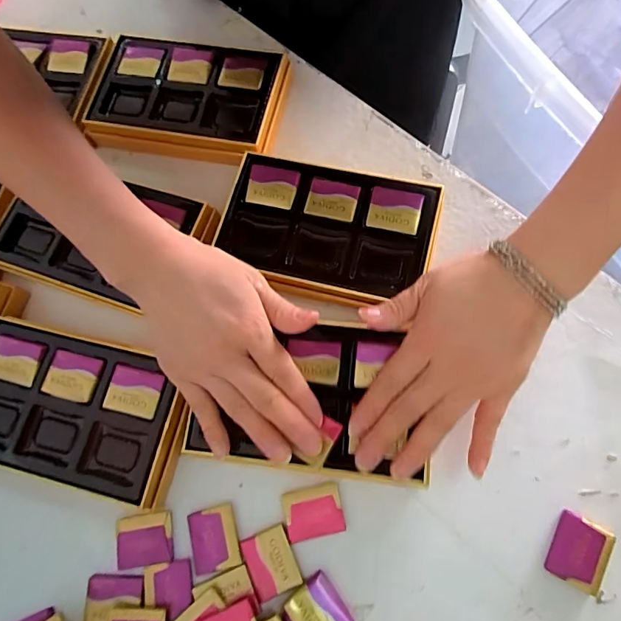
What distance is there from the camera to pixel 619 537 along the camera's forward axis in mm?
277

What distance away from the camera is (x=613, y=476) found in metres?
0.291

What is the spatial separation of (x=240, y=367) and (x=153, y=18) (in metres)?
0.410

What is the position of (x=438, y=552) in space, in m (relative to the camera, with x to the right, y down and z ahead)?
(0.085, 0.161, 0.292)

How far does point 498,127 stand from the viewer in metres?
0.544

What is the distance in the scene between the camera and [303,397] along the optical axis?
0.282m

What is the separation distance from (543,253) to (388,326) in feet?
0.335

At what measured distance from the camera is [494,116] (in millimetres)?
544

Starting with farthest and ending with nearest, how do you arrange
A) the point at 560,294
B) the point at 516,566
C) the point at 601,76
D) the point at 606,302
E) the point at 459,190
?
the point at 601,76 > the point at 459,190 > the point at 606,302 > the point at 516,566 > the point at 560,294

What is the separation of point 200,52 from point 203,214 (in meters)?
0.160

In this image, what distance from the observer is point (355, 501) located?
0.303 m

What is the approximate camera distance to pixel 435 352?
26.4 centimetres

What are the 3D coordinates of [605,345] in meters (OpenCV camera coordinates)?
(0.216, 0.025, 0.314)

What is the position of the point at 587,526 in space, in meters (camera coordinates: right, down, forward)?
(0.179, 0.140, 0.280)

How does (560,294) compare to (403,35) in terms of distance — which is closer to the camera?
(560,294)

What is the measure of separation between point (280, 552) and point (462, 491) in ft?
0.424

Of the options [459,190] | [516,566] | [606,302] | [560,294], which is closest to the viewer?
[560,294]

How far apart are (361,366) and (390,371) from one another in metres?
0.023

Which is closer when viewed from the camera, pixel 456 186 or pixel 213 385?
pixel 213 385

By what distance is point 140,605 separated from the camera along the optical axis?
29.9 cm

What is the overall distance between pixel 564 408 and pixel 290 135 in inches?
12.48

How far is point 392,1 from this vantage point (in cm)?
42.0

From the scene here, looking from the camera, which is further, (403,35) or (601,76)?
(601,76)
